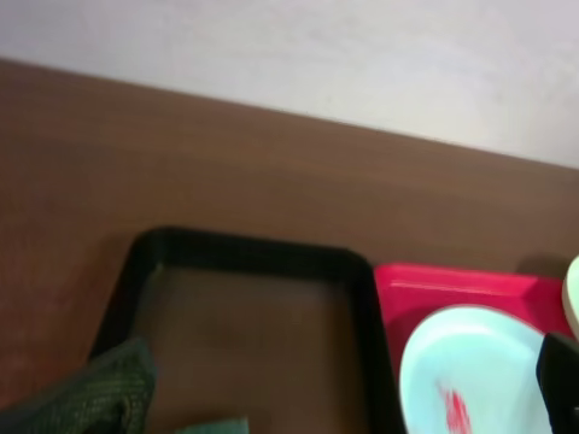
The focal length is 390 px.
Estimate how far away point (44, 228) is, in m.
0.314
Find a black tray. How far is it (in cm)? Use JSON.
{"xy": [198, 253], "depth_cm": 32.1}
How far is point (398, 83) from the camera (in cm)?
58.0
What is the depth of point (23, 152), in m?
0.368
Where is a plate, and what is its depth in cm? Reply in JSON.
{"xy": [469, 383], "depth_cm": 31.8}
